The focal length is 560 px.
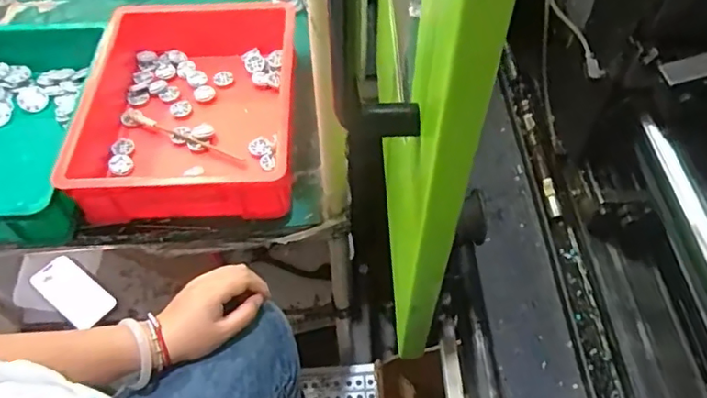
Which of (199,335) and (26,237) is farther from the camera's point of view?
(26,237)

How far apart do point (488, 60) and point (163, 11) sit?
2.415ft

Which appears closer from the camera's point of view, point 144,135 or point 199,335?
point 199,335

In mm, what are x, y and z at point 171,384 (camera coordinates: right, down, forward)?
(-185, 189, 574)

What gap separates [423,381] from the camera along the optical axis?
1.00 m

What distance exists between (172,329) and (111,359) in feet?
0.20

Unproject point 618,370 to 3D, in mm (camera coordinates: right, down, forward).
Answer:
(260, 168, 555)

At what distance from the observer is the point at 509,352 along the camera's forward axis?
57.4 cm

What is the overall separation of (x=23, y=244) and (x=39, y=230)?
0.04 meters

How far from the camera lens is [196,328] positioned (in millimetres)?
567

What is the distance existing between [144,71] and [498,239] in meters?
0.61

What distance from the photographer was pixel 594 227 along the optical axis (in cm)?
62.9

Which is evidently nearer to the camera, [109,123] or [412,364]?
[109,123]

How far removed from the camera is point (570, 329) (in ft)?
1.92

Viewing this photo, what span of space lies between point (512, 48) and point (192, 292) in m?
0.56

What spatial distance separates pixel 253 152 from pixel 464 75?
0.54 metres

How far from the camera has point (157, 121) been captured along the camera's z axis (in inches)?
32.30

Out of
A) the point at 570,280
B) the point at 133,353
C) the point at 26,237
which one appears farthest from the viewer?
the point at 26,237

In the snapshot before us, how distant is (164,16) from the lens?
873 mm

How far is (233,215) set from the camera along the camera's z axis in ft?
2.35

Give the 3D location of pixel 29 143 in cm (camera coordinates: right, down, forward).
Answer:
(-47.1, -8.1, 82.0)

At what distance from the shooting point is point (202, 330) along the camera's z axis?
56.7 centimetres

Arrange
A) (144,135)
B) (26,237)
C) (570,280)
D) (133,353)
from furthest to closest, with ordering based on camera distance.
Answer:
(144,135), (26,237), (570,280), (133,353)
